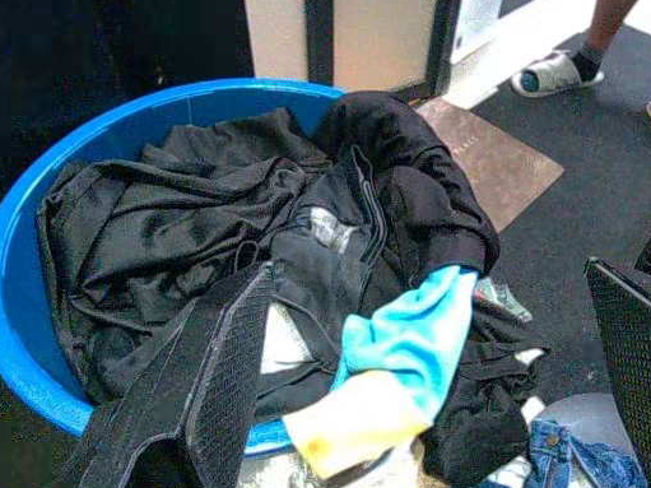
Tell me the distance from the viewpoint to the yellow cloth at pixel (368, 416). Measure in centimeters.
approx. 26.2 cm
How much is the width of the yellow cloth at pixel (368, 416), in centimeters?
approx. 4.0 cm
